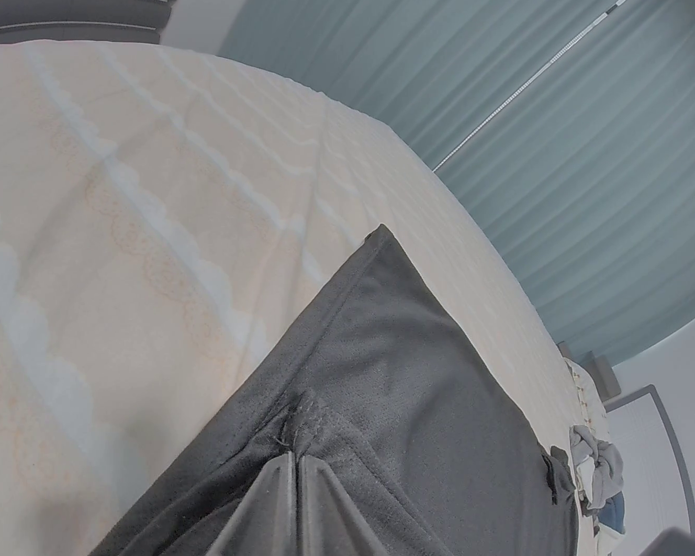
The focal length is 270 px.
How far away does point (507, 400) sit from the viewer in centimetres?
27.9

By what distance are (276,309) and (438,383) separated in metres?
0.136

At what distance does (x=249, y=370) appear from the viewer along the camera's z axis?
103mm

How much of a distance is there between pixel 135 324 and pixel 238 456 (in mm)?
63

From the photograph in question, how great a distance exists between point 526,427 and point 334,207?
346mm

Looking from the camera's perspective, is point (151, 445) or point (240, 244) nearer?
point (151, 445)

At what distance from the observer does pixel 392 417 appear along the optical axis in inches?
5.40

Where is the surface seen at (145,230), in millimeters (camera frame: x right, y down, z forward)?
(-93, -26, 107)

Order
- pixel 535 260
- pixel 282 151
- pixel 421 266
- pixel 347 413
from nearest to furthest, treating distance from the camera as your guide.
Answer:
pixel 347 413
pixel 282 151
pixel 421 266
pixel 535 260

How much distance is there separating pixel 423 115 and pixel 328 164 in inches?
52.71

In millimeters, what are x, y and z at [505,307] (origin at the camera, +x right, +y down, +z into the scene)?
(361, 56, 587)

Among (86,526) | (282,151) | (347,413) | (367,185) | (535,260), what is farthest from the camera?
(535,260)

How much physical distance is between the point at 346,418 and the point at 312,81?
6.090 feet

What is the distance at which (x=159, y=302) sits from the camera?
9.3 centimetres

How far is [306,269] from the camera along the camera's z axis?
168mm

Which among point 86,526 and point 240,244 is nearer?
point 86,526

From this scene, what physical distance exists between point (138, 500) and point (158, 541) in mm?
14

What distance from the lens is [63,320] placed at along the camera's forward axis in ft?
0.202

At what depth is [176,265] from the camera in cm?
10.8

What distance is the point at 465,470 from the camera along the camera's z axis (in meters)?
0.161

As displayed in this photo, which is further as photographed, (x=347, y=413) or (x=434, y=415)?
(x=434, y=415)

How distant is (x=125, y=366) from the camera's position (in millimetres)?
70

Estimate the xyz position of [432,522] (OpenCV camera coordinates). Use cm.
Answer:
(5.4, 13.2, 11.4)
